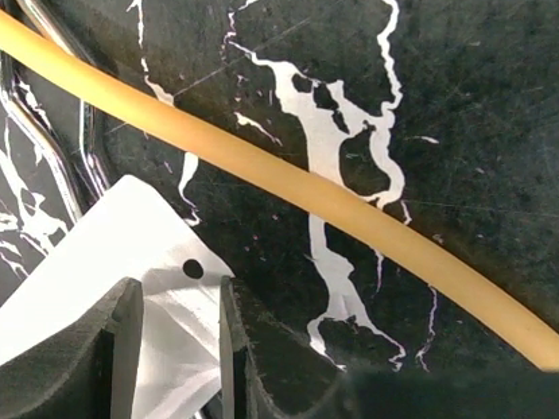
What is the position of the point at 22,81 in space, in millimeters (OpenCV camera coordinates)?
(-67, -34, 146)

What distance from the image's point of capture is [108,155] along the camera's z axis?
146mm

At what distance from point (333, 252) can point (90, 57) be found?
71 mm

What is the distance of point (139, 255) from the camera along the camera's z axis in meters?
0.150

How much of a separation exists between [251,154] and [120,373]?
5.1cm

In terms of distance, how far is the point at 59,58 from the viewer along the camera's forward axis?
4.84 inches

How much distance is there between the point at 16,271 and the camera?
193 mm

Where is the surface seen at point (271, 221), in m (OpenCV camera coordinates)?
(-0.002, 0.003, 0.135)

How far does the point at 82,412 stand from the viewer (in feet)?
0.250

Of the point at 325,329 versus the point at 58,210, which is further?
the point at 58,210

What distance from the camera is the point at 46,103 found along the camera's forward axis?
14.6cm

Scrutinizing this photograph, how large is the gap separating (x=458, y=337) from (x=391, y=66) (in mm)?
60

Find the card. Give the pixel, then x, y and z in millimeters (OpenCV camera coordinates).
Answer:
[156,227], at (-32, 4, 147)

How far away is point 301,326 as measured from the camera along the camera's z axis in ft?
0.484

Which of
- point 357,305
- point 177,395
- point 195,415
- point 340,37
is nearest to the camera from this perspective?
point 340,37

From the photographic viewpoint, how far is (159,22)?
120 mm

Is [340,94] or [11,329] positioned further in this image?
[11,329]
